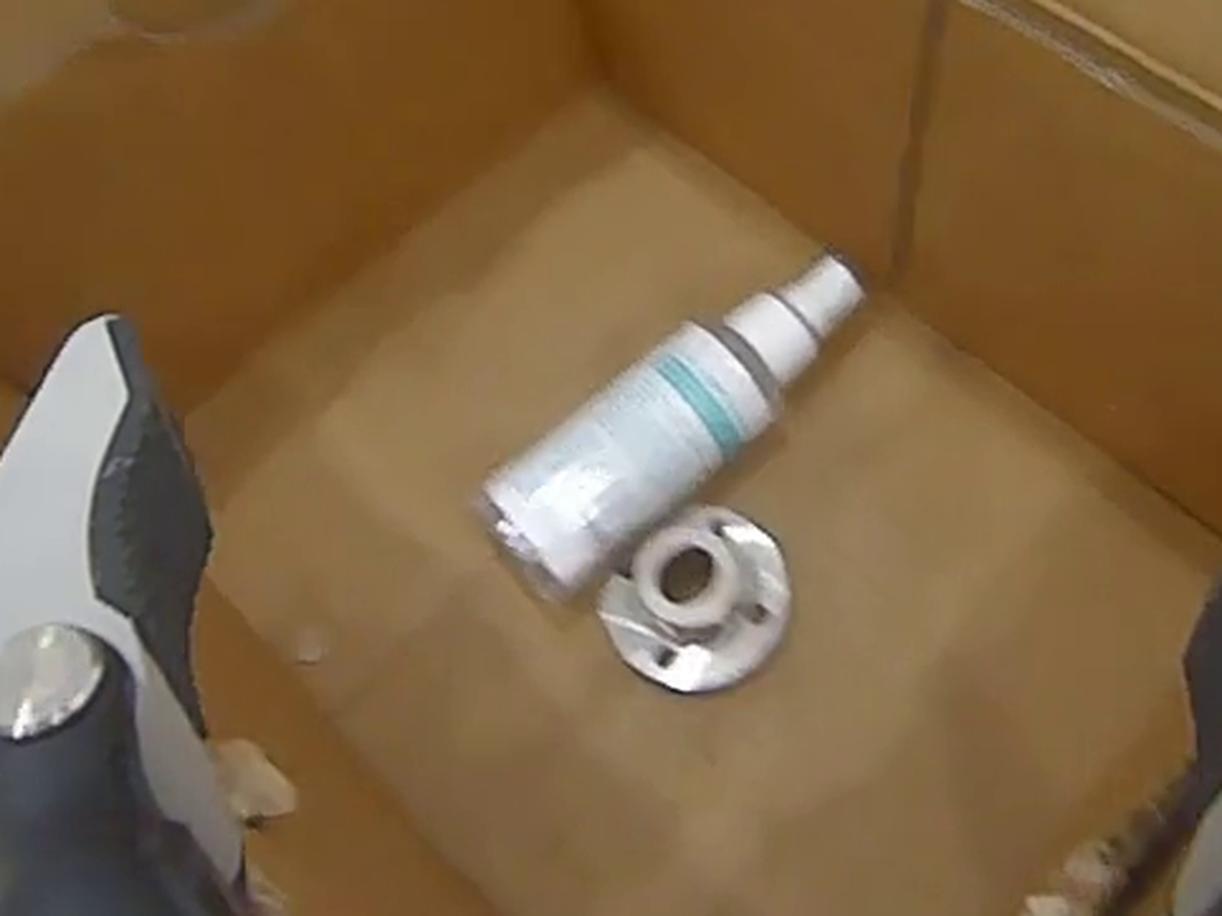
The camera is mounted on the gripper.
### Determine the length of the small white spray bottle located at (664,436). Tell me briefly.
137 mm end to end.

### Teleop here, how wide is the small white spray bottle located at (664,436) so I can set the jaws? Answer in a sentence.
My estimate is 41 mm.

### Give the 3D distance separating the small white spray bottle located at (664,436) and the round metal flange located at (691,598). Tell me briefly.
Roughly 49 mm in a straight line.

